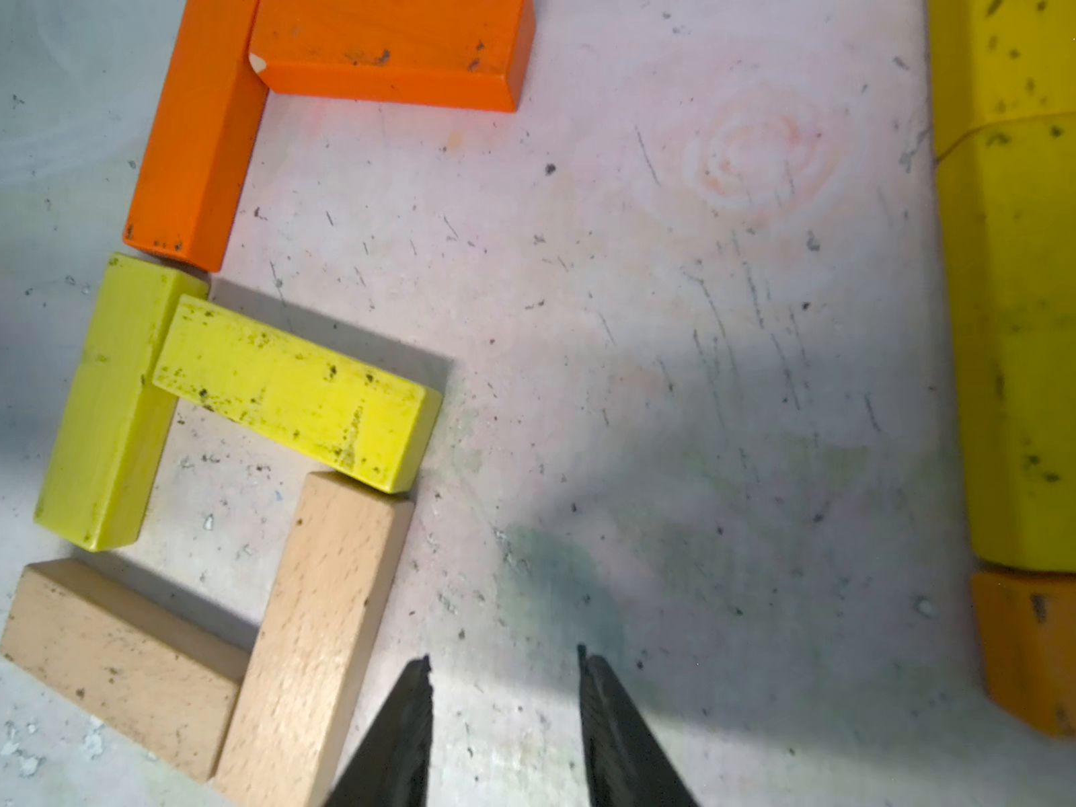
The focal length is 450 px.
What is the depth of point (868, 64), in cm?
11.9
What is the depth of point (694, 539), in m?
0.119
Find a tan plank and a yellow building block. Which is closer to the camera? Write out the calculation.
Tan plank: pixel (311, 654), depth: about 12.9 cm
Yellow building block: pixel (1007, 172), depth: about 9.8 cm
Comparison: 9.8 < 12.9
Answer: yellow building block
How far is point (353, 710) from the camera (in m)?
0.138
